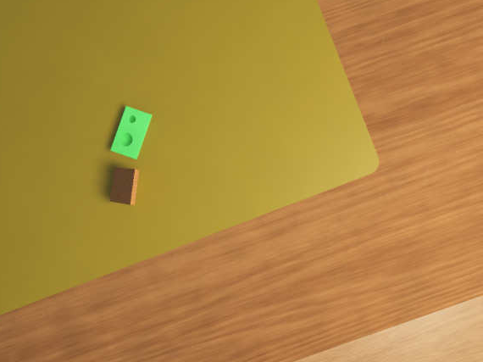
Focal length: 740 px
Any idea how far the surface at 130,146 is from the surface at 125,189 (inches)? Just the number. 2.6
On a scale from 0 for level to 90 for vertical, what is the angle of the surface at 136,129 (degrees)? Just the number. 0
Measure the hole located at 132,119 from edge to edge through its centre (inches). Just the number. 0.4
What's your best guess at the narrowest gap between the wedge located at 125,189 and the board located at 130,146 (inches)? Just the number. 0.6
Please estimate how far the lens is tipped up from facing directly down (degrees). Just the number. 2
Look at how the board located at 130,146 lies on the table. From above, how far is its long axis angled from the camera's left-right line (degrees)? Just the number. 71
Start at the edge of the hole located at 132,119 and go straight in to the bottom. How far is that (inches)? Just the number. 0.3
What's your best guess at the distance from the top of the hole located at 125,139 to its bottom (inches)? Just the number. 0.3
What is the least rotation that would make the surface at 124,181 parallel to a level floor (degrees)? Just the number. 55
